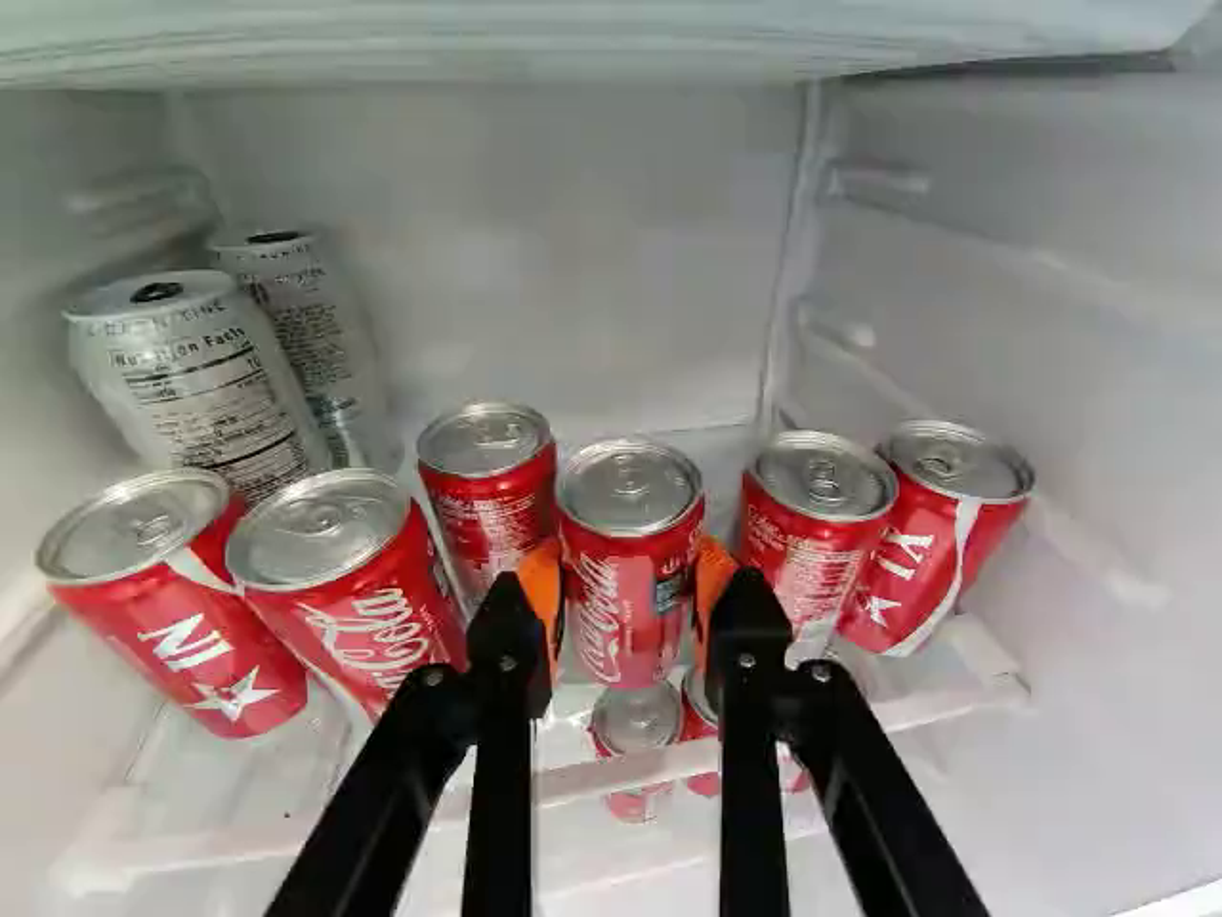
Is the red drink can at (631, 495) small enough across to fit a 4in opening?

yes

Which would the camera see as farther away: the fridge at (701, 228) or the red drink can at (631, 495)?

The farther one is the fridge.

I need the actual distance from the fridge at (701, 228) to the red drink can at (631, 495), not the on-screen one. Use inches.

10.2in

